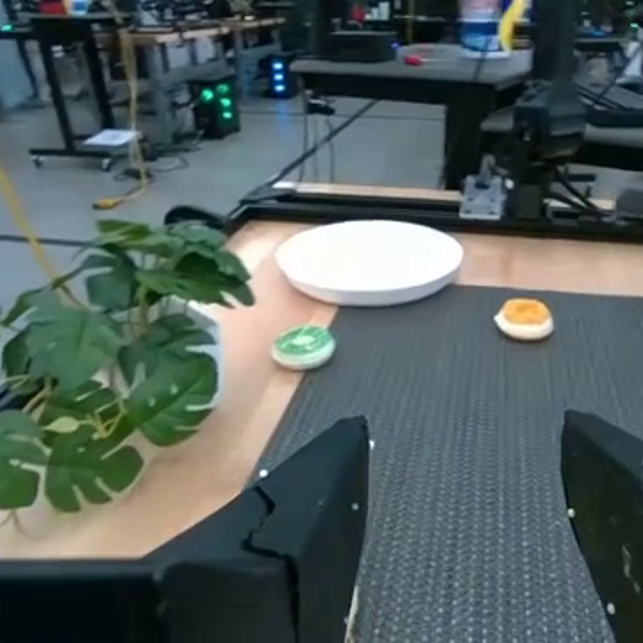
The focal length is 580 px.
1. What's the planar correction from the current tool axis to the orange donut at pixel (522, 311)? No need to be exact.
4 inches right, 4 inches down.
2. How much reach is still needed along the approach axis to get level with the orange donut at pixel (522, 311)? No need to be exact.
Approximately 16 inches.
